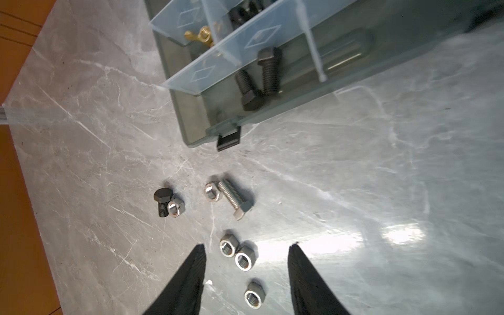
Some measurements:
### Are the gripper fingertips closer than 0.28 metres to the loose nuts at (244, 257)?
yes

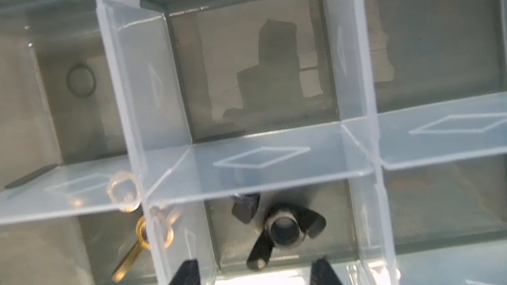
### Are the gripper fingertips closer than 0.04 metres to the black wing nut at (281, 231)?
no

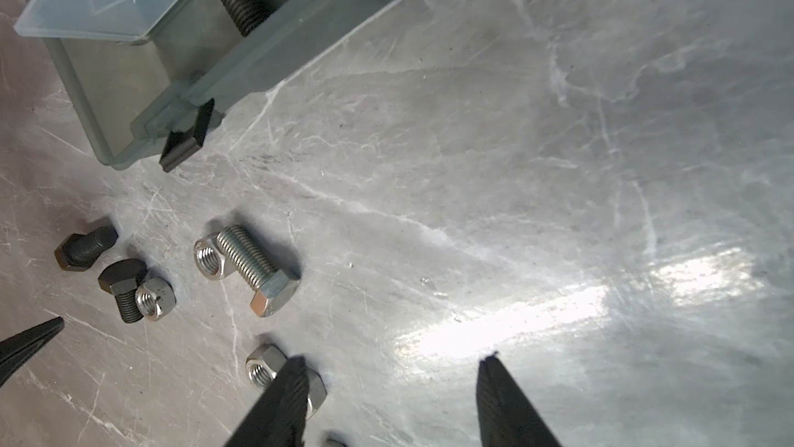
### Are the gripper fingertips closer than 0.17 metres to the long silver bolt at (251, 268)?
yes

